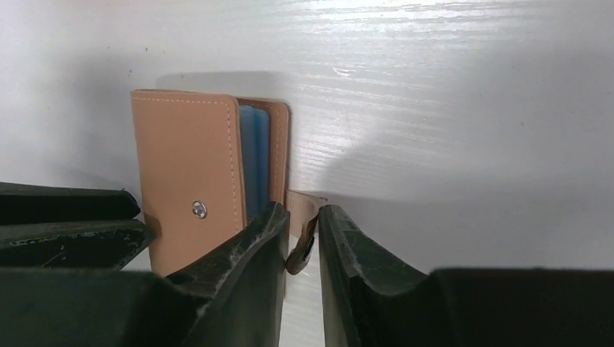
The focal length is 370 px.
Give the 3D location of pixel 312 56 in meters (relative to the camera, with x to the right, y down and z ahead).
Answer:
(0.002, -0.049, 0.155)

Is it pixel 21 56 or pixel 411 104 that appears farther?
pixel 21 56

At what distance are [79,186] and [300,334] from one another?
174 millimetres

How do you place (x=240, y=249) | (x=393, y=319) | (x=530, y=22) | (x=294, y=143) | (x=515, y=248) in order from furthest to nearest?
(x=294, y=143)
(x=515, y=248)
(x=530, y=22)
(x=240, y=249)
(x=393, y=319)

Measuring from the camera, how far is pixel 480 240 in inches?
5.75

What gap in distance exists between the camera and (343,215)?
0.408 feet

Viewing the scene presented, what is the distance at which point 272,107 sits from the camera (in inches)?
6.54

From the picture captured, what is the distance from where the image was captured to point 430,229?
153 mm

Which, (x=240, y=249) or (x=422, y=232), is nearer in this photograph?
(x=240, y=249)

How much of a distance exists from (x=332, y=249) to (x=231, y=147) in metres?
0.073

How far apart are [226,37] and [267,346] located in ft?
0.443

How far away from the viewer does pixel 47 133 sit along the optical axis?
9.73 inches

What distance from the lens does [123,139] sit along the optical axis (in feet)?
0.714

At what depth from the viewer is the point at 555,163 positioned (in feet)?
0.420

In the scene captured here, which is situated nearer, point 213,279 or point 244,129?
point 213,279

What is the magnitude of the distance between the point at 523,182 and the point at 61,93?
0.843 feet

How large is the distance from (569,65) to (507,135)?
29 millimetres

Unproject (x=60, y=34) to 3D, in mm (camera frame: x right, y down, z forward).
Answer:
(-146, -83, 217)

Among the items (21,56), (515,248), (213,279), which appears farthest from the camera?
(21,56)

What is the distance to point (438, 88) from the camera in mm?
138

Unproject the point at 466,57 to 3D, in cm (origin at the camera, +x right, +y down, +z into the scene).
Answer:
(5.7, -4.1, 13.1)

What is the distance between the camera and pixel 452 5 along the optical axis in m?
0.128

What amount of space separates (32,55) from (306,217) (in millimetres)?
208
